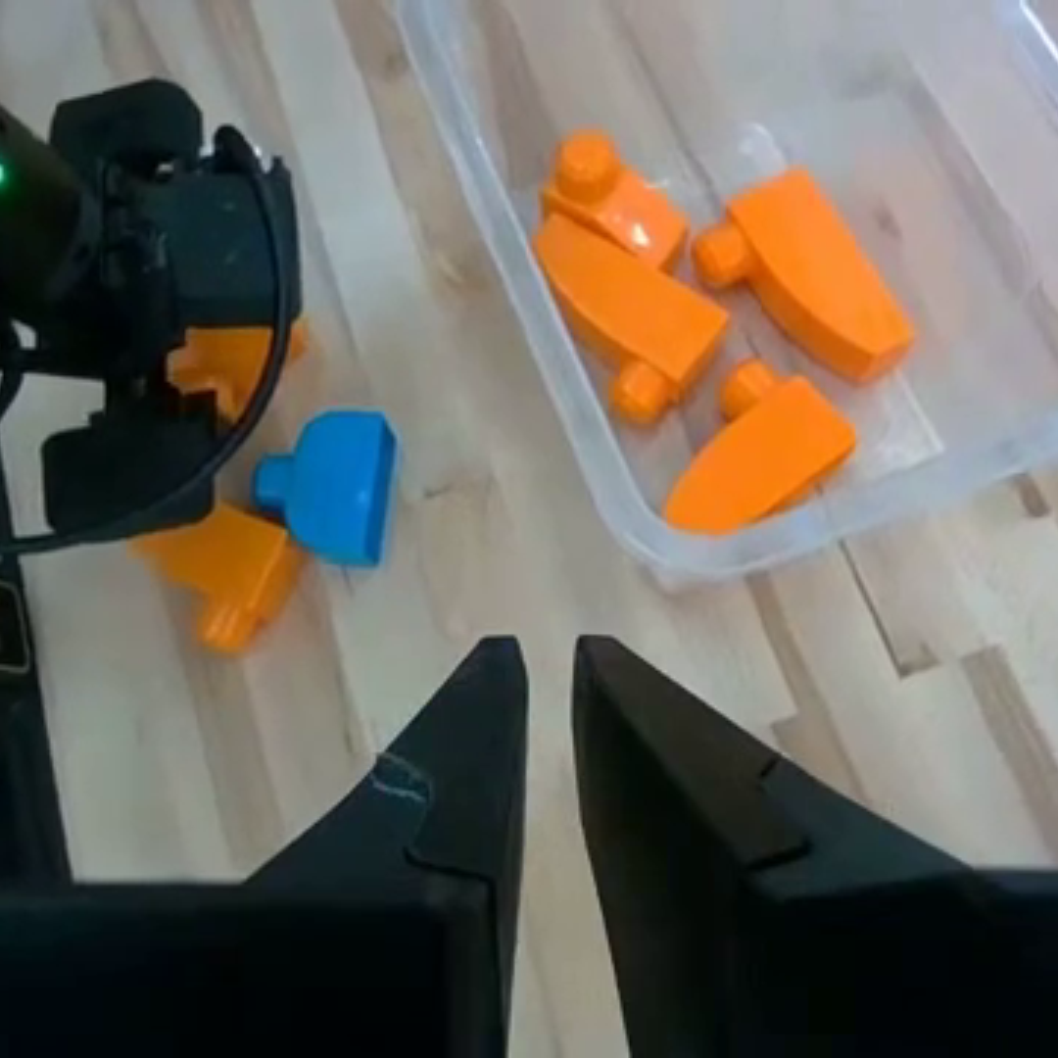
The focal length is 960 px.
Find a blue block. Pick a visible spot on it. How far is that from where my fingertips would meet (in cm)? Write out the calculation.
Where the fingertips would meet: pixel (568, 683), depth ≈ 10.9 cm
Blue block: pixel (324, 486), depth ≈ 41.5 cm
Ahead = object depth - fingertip depth = 41.5 - 10.9 = 30.6 cm
Right of the fingertips ≈ -7.6 cm
Down from the fingertips ≈ -3.4 cm
Straight-line distance = √(ahead² + right² + down²) = √(30.6² + (-7.6)² + (-3.4)²) = 31.7 cm
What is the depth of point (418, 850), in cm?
6.0
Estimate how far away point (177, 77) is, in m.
0.529
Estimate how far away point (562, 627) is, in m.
0.416
